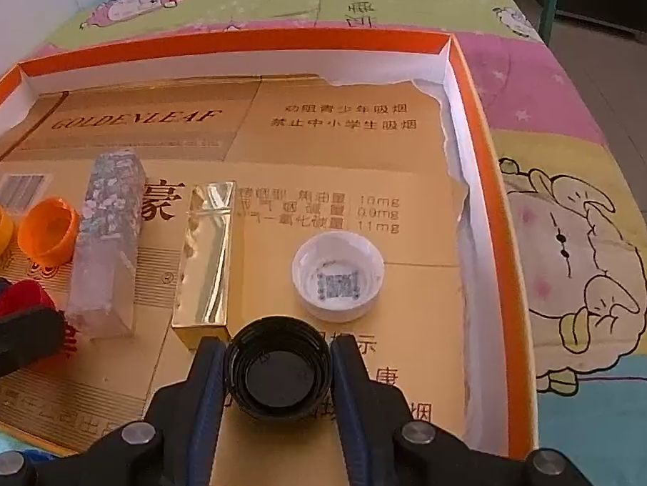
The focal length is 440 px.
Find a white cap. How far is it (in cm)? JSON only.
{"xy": [338, 270], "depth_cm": 14.6}
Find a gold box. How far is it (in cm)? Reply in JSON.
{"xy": [207, 292], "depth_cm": 13.7}
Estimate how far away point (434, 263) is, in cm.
15.4
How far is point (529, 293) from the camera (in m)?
0.14
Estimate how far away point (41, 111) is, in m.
0.27
